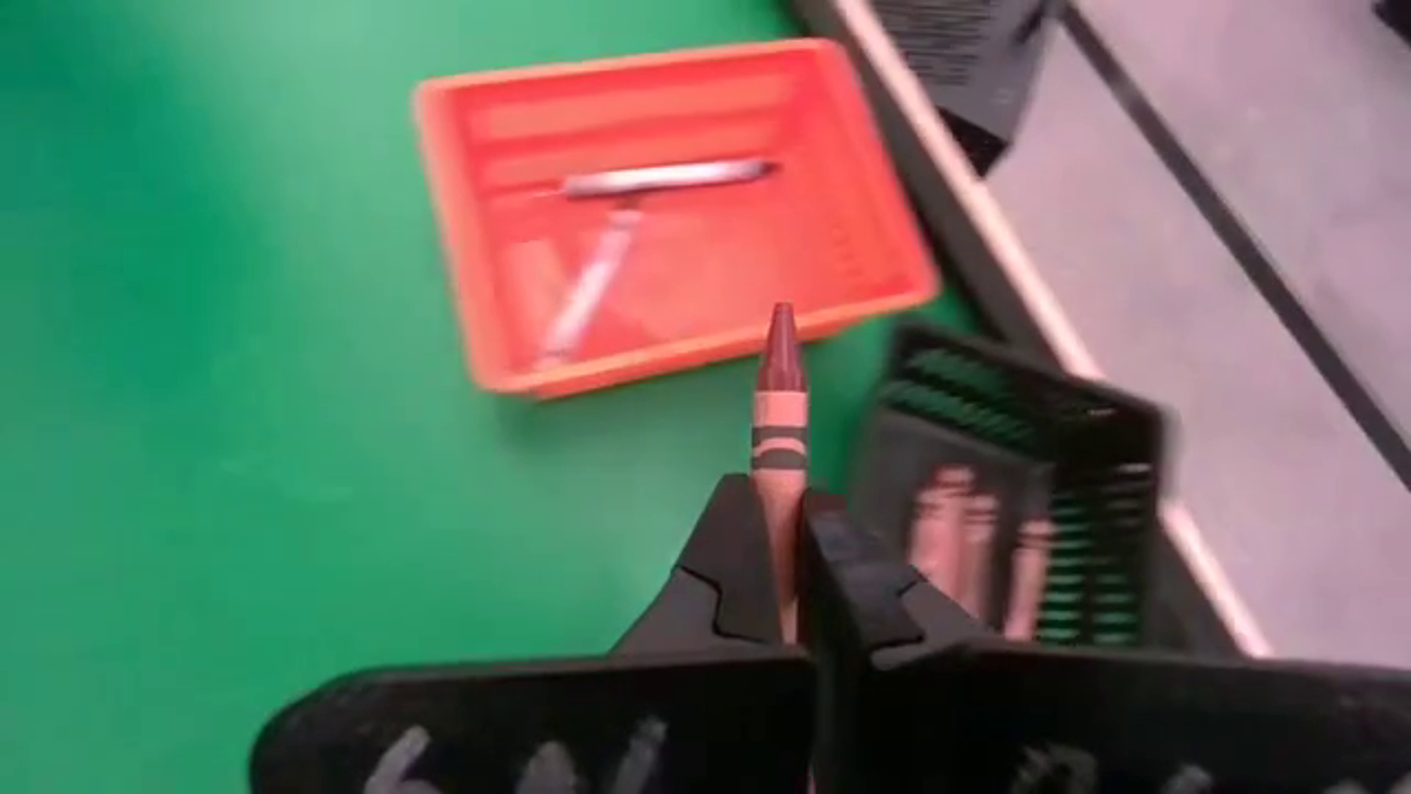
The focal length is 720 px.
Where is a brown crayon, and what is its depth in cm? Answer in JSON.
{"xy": [781, 387], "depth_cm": 11.0}
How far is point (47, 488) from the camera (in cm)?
23.8
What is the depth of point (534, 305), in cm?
28.9
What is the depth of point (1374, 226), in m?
1.58
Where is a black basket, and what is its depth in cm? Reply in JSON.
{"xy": [1065, 422], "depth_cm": 27.5}
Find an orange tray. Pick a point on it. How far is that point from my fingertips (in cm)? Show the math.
Where the fingertips would meet: pixel (781, 522), depth ≈ 10.9 cm
Orange tray: pixel (801, 234), depth ≈ 31.9 cm
Forward = object depth - fingertip depth = 31.9 - 10.9 = 21.0 cm
Right of the fingertips ≈ 2.9 cm
Down from the fingertips ≈ -9.2 cm
Straight-line distance = √(forward² + right² + down²) = √(21.0² + 2.9² + (-9.2)²) = 23.1 cm
